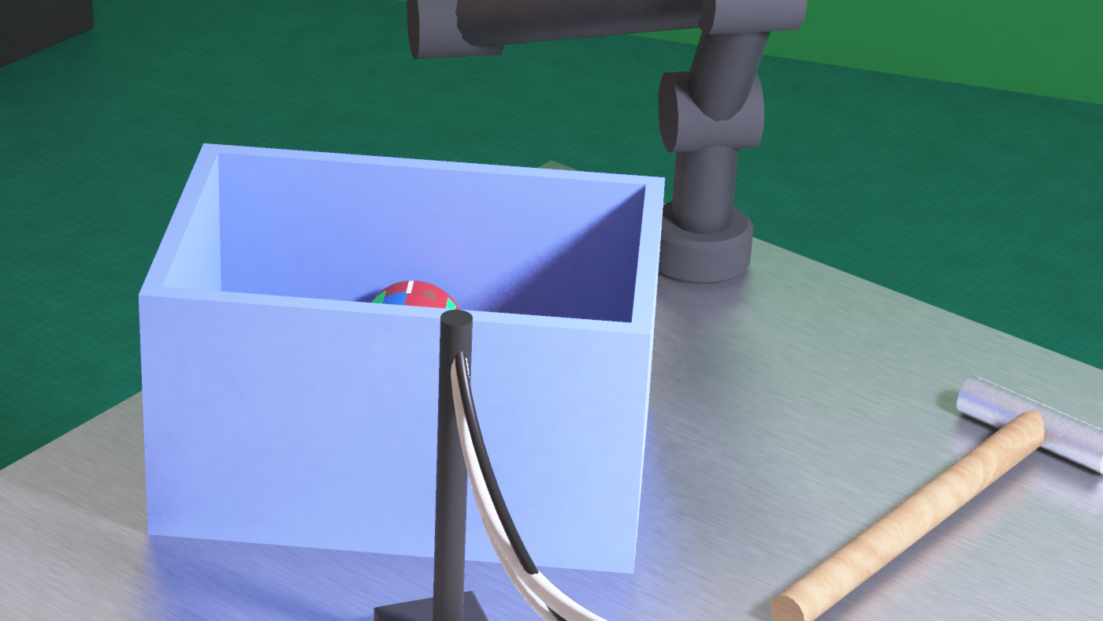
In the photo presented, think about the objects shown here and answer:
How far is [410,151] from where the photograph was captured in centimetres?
409.9

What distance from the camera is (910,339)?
1.897m

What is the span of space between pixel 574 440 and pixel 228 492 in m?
0.217

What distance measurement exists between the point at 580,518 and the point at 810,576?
142 millimetres

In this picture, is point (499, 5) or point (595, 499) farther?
point (499, 5)

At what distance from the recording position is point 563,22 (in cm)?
187.6

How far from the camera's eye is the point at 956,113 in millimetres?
4301

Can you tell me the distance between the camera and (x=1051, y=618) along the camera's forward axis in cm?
161.6

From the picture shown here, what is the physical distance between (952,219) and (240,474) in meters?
2.498

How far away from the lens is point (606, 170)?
407.2 centimetres

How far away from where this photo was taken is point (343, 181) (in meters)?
1.732

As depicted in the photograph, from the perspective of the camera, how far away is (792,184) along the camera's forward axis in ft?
13.315

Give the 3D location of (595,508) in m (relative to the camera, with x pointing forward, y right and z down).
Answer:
(1.616, 0.026, 0.119)

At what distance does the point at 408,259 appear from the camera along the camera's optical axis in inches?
69.16

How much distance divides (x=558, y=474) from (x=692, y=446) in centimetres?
18.2

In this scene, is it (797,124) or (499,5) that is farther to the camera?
(797,124)

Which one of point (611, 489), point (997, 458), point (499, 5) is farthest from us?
point (499, 5)

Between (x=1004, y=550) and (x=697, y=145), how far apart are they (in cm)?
39.5

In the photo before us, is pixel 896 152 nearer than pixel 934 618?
No

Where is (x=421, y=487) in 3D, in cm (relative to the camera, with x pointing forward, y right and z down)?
(161.8, -7.9, 10.7)

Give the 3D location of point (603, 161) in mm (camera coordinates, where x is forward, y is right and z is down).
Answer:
(4100, 80, -228)

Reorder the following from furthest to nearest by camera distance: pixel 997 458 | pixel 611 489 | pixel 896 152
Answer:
pixel 896 152 > pixel 997 458 > pixel 611 489

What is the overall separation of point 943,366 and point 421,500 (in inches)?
17.11
